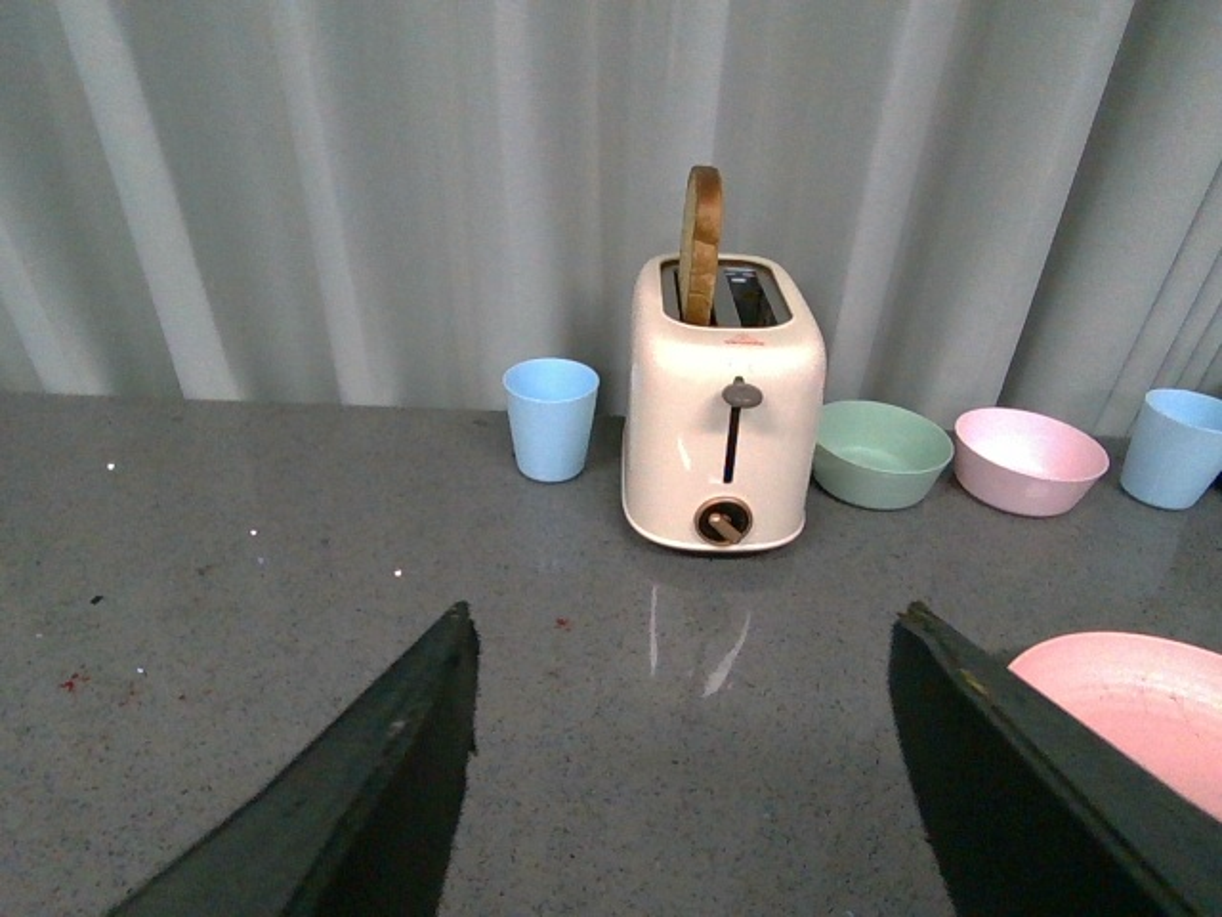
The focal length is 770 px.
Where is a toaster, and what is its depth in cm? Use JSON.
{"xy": [728, 392], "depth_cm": 45.9}
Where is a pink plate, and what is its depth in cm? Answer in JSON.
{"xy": [1148, 692], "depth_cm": 44.8}
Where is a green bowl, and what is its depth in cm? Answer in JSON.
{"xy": [881, 453], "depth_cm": 70.6}
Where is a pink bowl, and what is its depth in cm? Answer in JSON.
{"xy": [1033, 453], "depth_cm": 69.1}
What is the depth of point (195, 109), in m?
0.619
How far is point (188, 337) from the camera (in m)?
0.716
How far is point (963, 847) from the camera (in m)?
0.083
